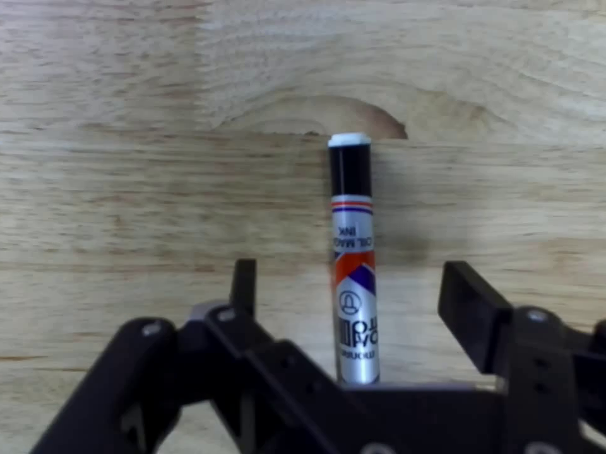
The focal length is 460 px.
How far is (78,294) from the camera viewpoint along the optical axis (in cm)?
18.4

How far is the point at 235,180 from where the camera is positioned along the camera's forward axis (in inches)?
7.22

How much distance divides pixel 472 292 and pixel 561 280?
7.9 cm

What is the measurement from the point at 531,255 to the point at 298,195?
0.325ft

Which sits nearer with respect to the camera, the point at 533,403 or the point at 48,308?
the point at 533,403

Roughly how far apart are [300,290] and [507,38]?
12.7cm

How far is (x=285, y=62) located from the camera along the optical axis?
17.9cm

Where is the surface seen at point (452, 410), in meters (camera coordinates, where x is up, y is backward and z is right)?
(-0.036, -0.092, 0.029)

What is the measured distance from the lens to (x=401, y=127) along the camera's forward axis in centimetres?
18.6

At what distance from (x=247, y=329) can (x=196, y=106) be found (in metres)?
0.101

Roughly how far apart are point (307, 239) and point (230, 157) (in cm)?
4.5

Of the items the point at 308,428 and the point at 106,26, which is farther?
the point at 106,26

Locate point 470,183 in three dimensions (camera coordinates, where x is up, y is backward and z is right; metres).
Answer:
(0.017, -0.192, 0.067)

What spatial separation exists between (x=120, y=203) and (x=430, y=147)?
126 millimetres

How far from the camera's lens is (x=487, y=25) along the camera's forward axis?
0.603 feet

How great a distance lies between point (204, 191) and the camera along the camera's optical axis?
18.3 cm

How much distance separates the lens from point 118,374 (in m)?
0.094

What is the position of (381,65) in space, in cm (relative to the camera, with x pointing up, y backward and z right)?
(6.3, -18.2, 3.0)

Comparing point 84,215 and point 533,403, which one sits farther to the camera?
point 84,215

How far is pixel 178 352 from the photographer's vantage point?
11.2 centimetres

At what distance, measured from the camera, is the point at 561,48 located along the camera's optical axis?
18.8 cm
